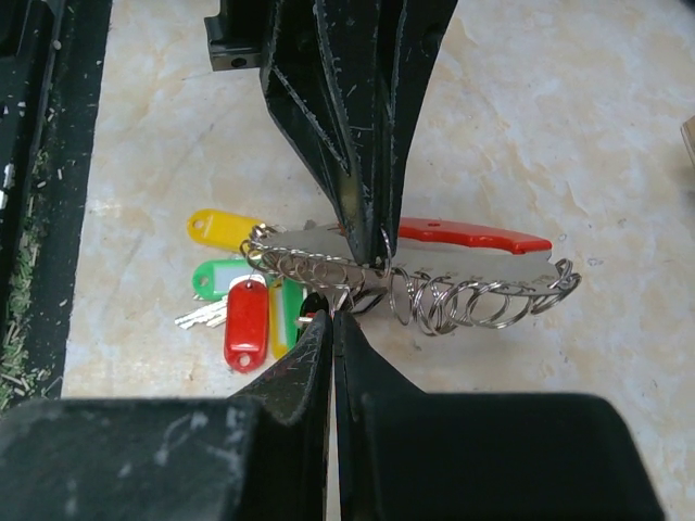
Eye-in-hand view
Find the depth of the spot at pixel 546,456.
0.034 meters
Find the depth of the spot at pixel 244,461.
0.032 meters
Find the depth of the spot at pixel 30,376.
0.229 meters
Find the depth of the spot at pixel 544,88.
0.308 meters
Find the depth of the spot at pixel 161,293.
0.234 meters
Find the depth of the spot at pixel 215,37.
0.155 meters
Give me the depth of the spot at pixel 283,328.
0.225 meters
